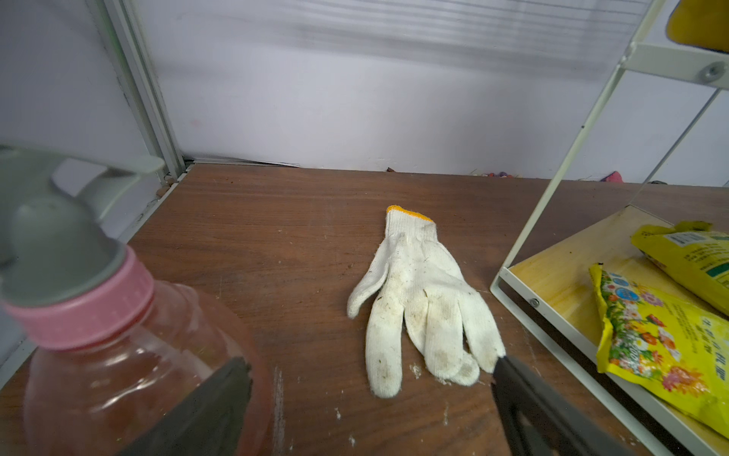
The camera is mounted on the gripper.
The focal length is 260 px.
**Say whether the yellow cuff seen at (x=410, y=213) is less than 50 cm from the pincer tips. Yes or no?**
yes

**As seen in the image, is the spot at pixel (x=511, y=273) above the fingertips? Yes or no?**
yes

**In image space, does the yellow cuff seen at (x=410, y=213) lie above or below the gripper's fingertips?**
above

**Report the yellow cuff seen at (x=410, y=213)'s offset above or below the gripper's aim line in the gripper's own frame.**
down: 4.7 cm

